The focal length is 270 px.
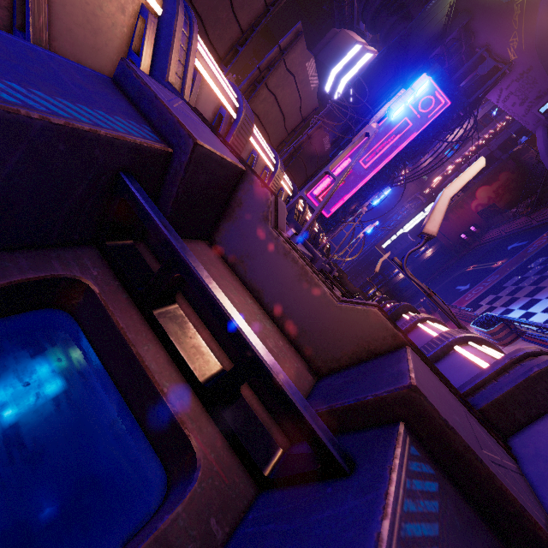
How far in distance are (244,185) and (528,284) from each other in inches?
786

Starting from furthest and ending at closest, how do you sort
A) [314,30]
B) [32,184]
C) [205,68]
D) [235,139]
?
[314,30], [235,139], [205,68], [32,184]

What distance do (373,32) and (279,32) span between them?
5481cm

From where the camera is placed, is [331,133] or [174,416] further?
[331,133]

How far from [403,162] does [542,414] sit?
2378 centimetres

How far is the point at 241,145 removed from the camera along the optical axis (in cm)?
414

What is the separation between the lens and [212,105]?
11.2ft

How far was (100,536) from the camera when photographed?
933 millimetres

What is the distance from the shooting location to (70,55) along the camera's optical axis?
2027mm

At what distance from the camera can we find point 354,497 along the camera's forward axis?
2.82ft

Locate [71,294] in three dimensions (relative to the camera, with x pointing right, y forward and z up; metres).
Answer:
(-0.95, 1.29, -0.09)

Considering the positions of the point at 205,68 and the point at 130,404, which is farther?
the point at 205,68

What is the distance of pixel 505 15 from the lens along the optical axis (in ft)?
59.1

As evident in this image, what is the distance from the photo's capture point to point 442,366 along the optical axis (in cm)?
283

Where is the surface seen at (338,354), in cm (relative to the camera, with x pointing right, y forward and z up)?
(40, 169, -50)

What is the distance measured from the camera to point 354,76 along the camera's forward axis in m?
46.0

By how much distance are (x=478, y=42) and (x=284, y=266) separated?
98.2 feet

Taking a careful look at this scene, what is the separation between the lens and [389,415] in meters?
1.12

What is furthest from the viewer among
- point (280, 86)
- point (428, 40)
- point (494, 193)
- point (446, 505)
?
point (494, 193)

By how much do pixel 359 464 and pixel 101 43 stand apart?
3206 millimetres

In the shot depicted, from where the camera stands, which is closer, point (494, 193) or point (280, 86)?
point (280, 86)

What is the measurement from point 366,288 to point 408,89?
137ft

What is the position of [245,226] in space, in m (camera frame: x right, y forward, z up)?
(-0.20, 1.89, 0.33)
